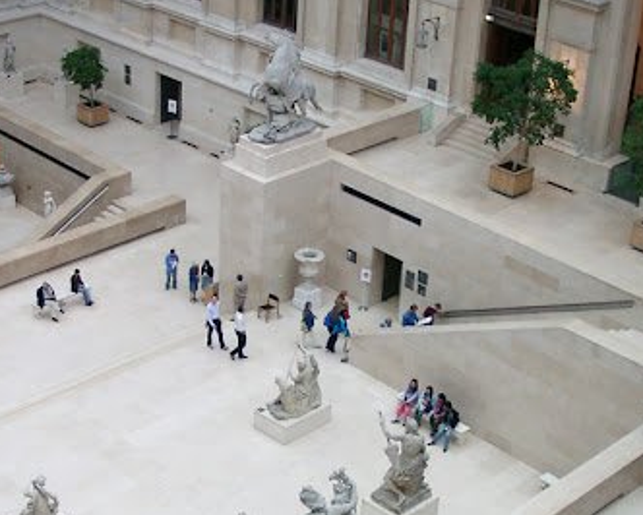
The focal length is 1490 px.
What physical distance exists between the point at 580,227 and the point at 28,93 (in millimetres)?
19099

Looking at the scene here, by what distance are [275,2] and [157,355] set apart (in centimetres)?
1174

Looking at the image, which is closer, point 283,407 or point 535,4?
point 283,407

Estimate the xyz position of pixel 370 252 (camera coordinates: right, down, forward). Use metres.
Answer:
(1.07, -0.10, 32.83)

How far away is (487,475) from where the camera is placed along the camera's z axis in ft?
92.2

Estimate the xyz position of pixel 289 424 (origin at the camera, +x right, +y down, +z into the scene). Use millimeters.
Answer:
(-600, 3156, 28058)

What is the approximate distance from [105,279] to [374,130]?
23.4 feet

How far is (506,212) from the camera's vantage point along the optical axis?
3228 centimetres

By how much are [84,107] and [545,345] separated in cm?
1913

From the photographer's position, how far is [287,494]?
26.6 metres

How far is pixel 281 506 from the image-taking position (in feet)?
85.8

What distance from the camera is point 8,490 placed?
1050 inches

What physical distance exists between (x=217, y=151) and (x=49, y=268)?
25.5 feet

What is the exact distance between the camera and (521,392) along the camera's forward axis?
1125 inches

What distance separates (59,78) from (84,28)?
206 cm

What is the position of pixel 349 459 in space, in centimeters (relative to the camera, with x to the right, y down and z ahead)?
(53, 378, 2783)

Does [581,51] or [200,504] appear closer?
[200,504]

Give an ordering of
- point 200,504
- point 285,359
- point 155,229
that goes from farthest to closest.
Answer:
point 155,229 → point 285,359 → point 200,504

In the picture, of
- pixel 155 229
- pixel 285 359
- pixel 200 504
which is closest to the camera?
pixel 200 504

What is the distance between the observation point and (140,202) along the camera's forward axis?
38.0 m

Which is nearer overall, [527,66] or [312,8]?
[527,66]

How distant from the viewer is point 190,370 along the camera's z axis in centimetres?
3072

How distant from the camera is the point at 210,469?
2723 cm
